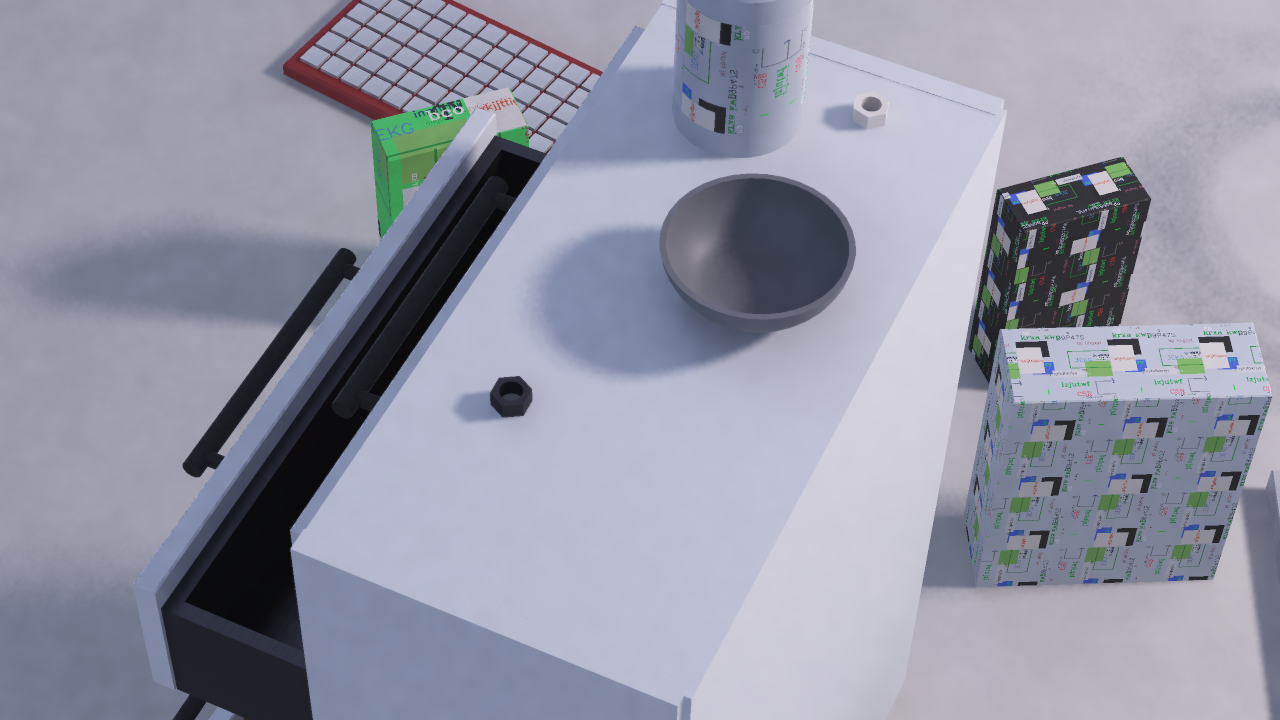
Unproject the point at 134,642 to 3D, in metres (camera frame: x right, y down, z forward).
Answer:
(-0.319, 0.178, 1.693)

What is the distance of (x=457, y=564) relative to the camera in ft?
3.680

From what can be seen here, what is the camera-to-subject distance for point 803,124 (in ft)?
4.237

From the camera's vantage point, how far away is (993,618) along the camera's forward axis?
172.0 centimetres

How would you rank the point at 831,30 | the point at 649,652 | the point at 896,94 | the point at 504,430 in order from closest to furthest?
the point at 649,652, the point at 504,430, the point at 896,94, the point at 831,30

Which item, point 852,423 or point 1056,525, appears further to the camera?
point 1056,525

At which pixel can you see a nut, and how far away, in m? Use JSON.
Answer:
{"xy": [511, 388], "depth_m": 1.178}

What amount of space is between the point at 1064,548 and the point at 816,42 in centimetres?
50.3

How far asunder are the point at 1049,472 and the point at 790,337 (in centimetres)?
48.1

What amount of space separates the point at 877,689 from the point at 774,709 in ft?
1.056

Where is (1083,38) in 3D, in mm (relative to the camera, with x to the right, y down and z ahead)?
(342, -248, 2067)

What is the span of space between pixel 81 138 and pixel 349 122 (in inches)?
7.74

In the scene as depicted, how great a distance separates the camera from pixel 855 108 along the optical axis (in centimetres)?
128.7

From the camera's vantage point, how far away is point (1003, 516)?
1.676 meters

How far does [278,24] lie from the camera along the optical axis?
2.057 metres

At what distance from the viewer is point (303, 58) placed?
2.009 m

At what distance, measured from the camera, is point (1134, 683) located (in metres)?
1.690

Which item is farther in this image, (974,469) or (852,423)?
(974,469)
